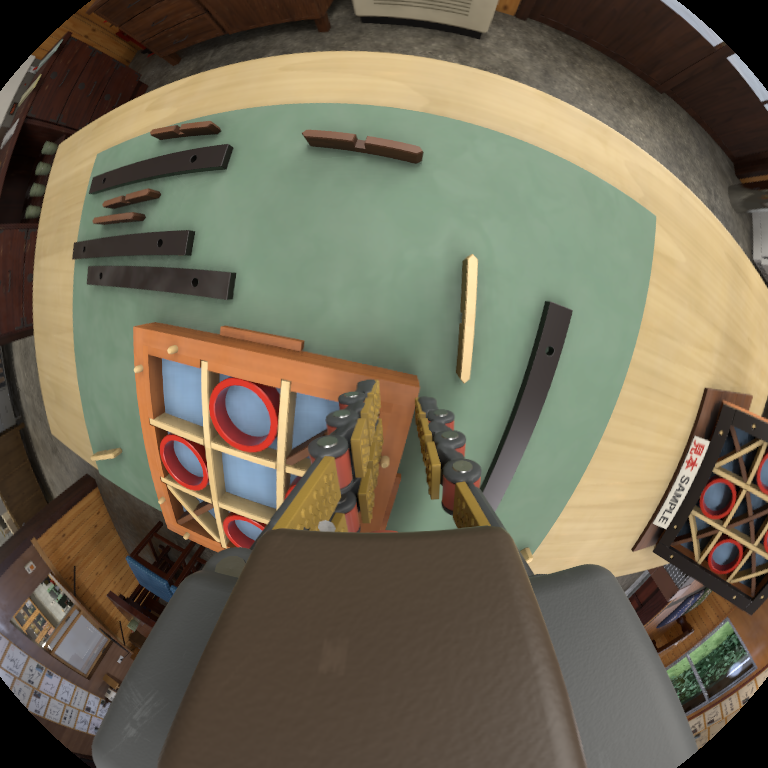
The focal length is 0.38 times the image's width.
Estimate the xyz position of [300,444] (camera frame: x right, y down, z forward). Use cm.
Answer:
(-7.4, 5.3, 24.6)

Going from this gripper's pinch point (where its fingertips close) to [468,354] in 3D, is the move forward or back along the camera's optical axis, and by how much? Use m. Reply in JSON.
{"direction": "forward", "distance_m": 0.042}

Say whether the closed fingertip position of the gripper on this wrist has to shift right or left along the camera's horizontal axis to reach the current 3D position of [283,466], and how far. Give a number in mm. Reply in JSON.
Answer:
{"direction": "left", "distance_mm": 95}

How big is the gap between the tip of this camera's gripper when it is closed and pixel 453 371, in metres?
0.089

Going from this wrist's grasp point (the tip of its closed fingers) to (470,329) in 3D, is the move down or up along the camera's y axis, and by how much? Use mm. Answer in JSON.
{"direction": "up", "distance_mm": 63}

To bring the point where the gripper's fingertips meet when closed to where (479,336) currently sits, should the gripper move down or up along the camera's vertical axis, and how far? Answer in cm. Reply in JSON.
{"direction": "up", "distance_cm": 6.2}

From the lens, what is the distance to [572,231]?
0.620 ft

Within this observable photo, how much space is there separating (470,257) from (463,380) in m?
0.092

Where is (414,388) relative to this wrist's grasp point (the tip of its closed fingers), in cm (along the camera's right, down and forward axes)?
(1.3, -2.0, 3.9)

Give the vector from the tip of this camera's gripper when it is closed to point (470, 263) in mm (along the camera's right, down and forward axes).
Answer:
(53, -109, 22)

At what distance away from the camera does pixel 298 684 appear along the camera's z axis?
0.013 metres

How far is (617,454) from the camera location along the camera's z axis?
0.263 m

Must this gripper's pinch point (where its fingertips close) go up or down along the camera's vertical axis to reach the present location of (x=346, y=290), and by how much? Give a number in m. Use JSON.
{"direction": "up", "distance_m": 0.097}

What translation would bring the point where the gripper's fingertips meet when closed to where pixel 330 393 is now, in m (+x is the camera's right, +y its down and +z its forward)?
(-0.048, -0.017, 0.044)

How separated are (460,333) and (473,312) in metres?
0.022

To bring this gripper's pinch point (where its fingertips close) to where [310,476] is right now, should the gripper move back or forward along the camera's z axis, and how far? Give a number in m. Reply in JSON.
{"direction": "back", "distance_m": 0.083}

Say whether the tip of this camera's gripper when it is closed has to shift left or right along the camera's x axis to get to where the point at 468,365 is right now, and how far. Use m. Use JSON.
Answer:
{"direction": "right", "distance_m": 0.055}

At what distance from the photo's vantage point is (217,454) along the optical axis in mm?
250

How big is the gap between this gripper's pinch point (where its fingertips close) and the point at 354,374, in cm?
5.7
